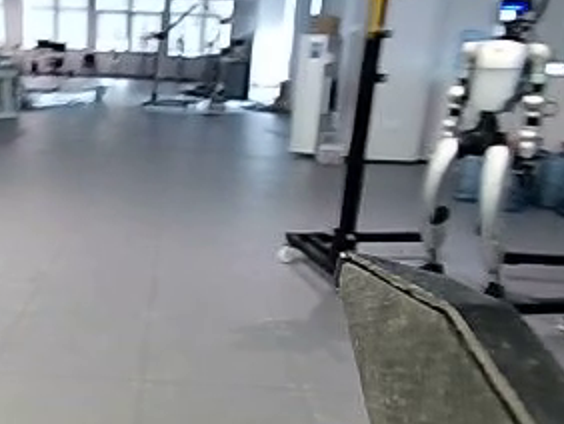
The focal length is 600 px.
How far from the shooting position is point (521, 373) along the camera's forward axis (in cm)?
6.9

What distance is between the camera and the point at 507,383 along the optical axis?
0.068 meters

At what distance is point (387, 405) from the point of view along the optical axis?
89 mm

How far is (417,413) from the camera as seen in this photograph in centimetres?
8.1

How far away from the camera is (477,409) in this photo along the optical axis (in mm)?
70

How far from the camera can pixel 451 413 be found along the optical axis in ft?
0.241
